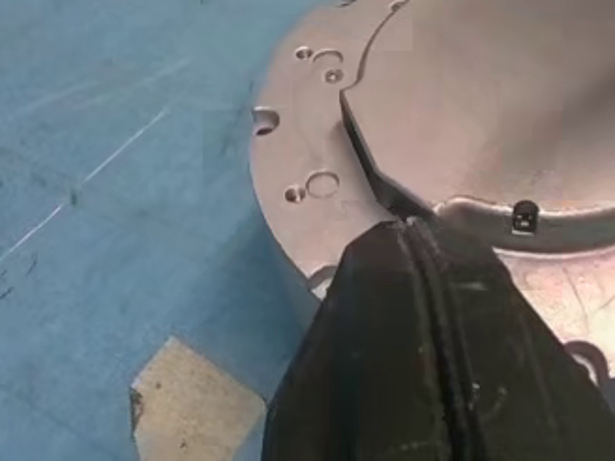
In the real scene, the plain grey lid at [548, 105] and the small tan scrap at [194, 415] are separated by 0.08 m, point to point.
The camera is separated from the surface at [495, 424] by 0.06 m.
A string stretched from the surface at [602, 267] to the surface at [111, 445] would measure 0.09 m.
